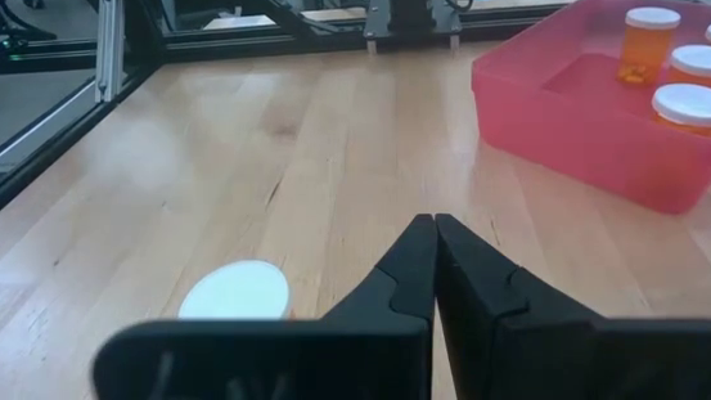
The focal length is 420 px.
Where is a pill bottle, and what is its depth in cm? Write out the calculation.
Position in the image: (651, 22)
Opposite edges: (643, 84), (654, 8)
Size in pixels = √((654 - 643)² + (84 - 8)²) = 77 px
Real size ≈ 7.4 cm
Depth = focal length × real size / size in pixels = 420 × 7.4 / 77 = 40.4 cm
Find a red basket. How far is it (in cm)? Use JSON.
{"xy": [562, 116], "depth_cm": 29.6}
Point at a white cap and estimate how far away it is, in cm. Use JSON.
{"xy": [691, 104], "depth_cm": 26.5}
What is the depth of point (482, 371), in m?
0.067
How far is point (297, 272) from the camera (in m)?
0.266
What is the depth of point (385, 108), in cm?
43.7
